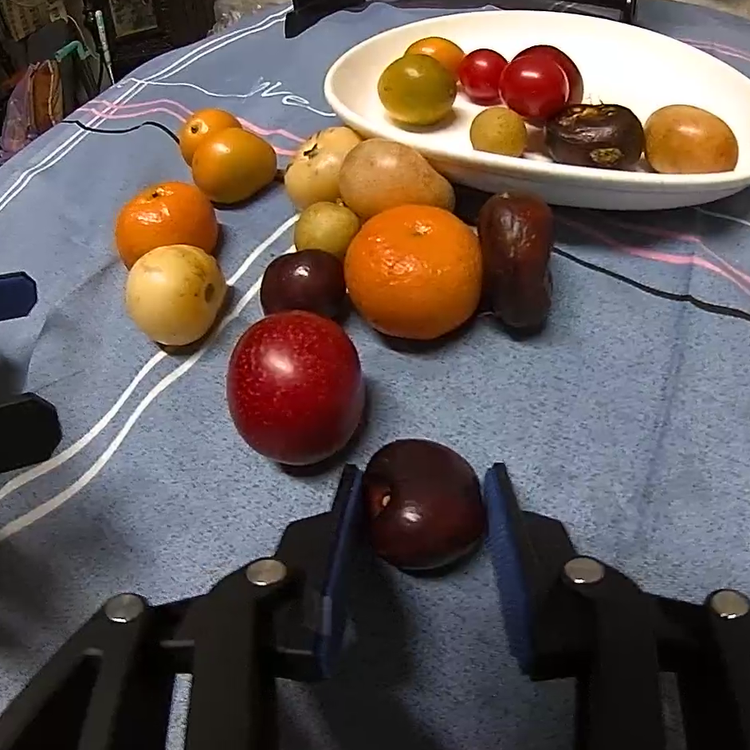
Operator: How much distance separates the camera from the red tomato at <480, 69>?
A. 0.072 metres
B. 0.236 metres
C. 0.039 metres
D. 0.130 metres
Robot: B
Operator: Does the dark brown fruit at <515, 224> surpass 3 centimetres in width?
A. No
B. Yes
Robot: A
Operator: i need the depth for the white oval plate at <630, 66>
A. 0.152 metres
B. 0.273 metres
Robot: B
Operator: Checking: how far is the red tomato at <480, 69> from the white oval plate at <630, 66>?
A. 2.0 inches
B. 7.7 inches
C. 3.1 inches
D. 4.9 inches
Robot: D
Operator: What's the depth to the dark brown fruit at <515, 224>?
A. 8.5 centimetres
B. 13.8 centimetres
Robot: B
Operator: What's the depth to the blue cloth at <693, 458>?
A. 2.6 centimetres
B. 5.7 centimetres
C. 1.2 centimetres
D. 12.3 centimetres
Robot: D
